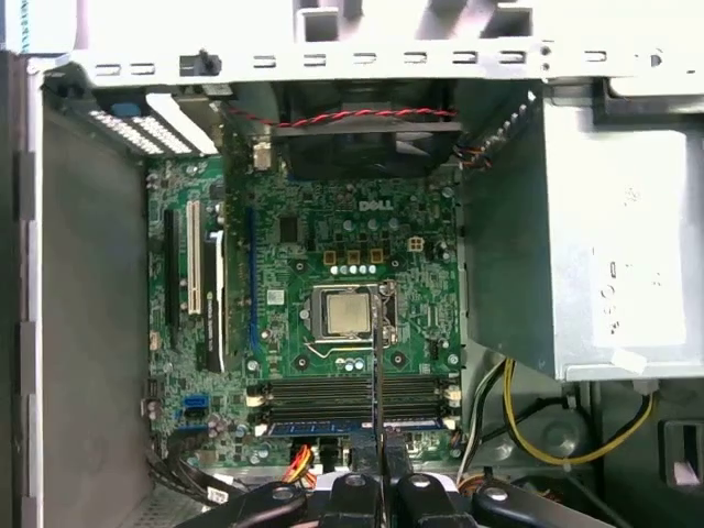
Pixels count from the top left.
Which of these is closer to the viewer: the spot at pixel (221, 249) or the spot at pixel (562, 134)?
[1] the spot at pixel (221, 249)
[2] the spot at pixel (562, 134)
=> [2] the spot at pixel (562, 134)
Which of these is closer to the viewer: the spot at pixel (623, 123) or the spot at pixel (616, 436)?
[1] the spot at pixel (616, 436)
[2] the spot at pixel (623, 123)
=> [2] the spot at pixel (623, 123)
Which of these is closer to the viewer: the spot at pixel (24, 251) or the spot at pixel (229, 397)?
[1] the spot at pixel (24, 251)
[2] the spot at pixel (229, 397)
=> [1] the spot at pixel (24, 251)
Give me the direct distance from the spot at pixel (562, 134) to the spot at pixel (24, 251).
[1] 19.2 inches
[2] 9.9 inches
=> [2] 9.9 inches
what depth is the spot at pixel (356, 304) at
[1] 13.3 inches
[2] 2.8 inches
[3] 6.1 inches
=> [1] 13.3 inches
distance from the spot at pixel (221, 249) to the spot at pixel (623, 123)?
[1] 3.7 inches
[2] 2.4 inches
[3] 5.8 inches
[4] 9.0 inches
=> [4] 9.0 inches
